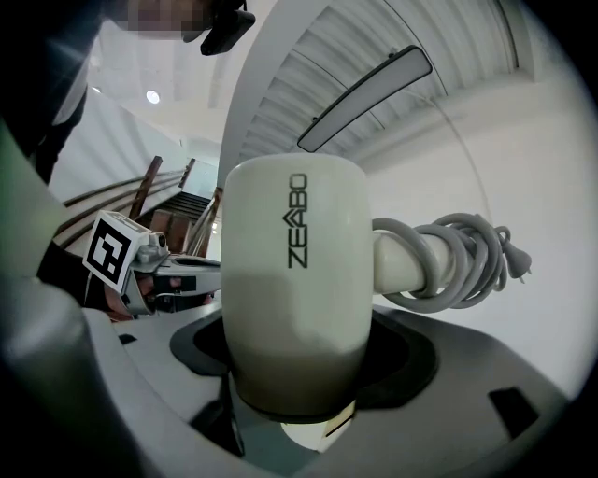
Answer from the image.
[request] What's nearer the camera in this picture, the spot at pixel (x=238, y=116) or the hair dryer at (x=293, y=307)?
[reply] hair dryer at (x=293, y=307)
[request] I need the actual distance from the spot at pixel (x=238, y=116) to the hair dryer at (x=293, y=307), not the on-screen one. Give it in cm.
[reply] 156.2
[request] Distance of the spot at pixel (x=319, y=106) from the lens? Give it in cm.
[reply] 102.0
[request] Order the spot at pixel (x=294, y=297) and the spot at pixel (x=302, y=125) by distance to the camera: which is closest?
[reply] spot at pixel (x=294, y=297)
